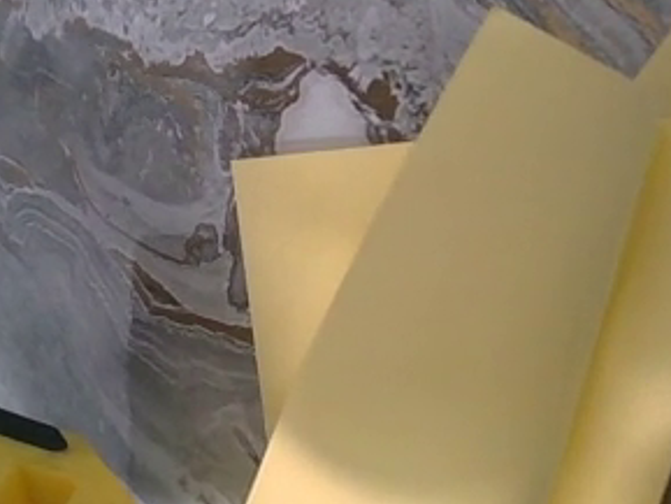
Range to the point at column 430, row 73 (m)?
0.11

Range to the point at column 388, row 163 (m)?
0.12

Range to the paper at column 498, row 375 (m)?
0.10

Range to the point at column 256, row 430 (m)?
0.15

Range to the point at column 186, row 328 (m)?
0.16

